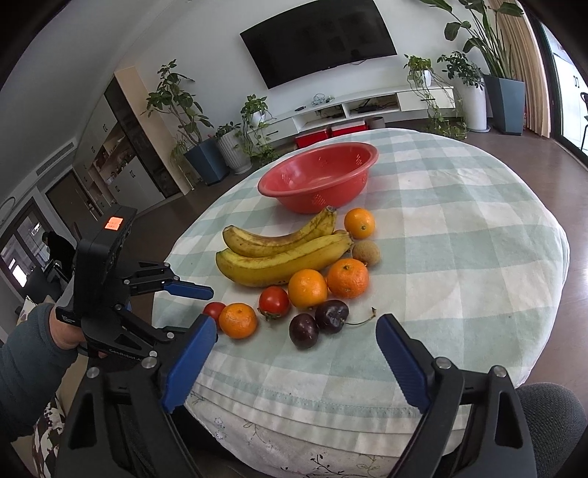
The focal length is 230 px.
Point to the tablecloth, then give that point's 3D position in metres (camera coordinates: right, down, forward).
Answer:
[459, 257], at (0.165, 0.003, 0.182)

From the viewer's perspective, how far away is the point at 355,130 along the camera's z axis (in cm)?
186.5

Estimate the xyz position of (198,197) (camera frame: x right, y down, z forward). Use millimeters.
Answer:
(-1171, -699, 2496)

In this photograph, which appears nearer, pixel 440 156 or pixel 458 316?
pixel 458 316

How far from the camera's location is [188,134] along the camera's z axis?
2.178 meters

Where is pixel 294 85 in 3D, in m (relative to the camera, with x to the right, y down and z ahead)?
(-0.003, -1.708, 1.806)

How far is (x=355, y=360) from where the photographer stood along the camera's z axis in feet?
0.520

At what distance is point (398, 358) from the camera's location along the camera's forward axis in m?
0.081

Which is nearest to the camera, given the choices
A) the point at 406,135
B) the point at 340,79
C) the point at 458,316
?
the point at 458,316

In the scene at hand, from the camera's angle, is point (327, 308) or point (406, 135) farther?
point (406, 135)

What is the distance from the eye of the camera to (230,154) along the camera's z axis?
87.03 inches

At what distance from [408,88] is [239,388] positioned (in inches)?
83.58

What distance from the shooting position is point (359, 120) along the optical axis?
5.899 ft

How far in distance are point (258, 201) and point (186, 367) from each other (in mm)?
403

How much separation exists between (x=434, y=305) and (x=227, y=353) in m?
0.202

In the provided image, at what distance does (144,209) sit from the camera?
3.462 m

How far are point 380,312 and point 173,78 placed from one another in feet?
9.446

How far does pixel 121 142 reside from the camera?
8.231 feet
